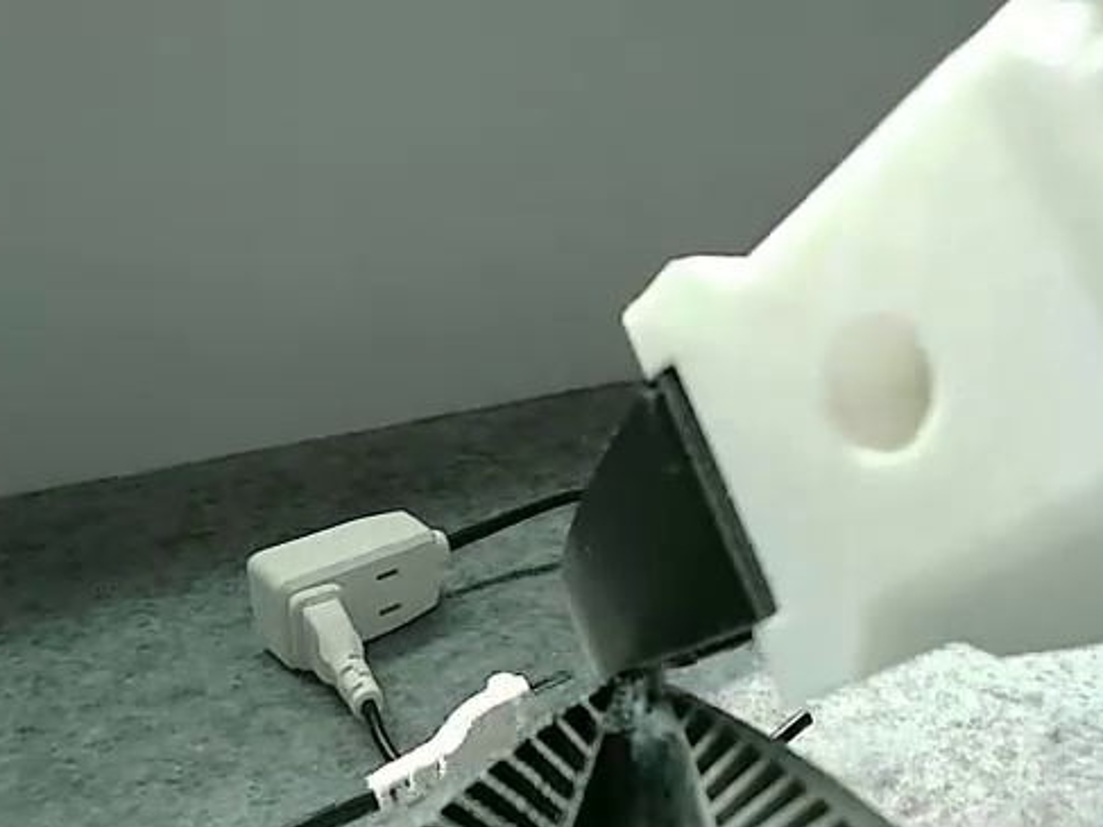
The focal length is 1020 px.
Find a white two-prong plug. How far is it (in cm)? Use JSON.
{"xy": [338, 587], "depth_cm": 26.5}
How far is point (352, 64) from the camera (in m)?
0.371
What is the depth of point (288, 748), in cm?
24.6
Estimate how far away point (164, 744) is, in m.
0.246
